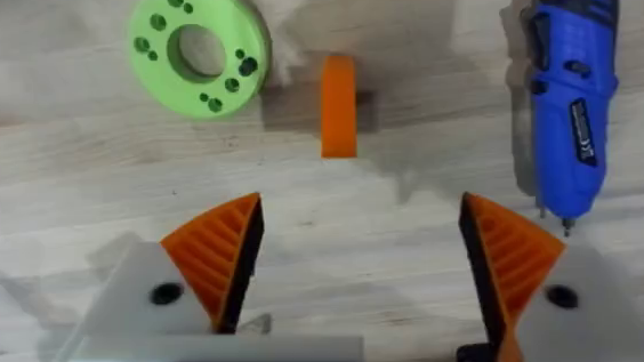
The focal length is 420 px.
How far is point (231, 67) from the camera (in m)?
0.276
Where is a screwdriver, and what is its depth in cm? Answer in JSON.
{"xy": [572, 15], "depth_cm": 24.8}
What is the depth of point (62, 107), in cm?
30.8
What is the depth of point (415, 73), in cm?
29.9
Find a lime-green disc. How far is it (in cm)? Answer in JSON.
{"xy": [182, 5], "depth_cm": 25.8}
